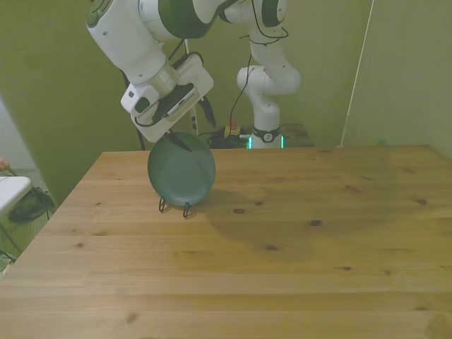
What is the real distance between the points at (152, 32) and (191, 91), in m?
0.14
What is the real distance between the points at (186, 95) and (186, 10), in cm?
18.5
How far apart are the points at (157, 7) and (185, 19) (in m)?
0.06
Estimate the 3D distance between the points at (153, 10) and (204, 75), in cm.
16.7
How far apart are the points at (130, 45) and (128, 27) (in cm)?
2.6
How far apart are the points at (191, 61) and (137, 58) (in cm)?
13.3
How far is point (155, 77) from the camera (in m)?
0.51
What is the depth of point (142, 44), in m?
0.47
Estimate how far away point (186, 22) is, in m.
0.45
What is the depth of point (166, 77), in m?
0.53
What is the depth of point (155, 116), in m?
0.58
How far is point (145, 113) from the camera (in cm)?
55.6
